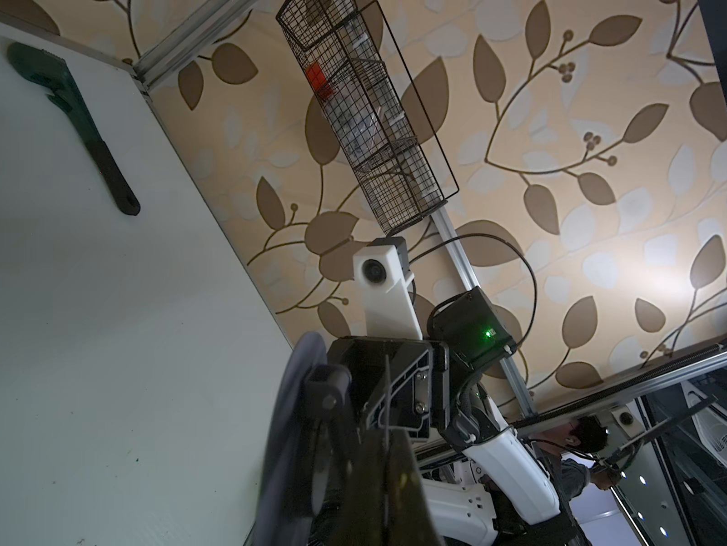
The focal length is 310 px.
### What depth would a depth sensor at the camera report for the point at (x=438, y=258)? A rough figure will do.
66 cm.

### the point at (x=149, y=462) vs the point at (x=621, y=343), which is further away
The point at (x=621, y=343).

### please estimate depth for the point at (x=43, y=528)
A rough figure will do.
28 cm.

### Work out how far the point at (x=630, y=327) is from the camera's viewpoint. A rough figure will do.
61 cm.

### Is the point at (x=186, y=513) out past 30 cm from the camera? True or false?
True.

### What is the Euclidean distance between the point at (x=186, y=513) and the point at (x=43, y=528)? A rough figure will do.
13 cm.

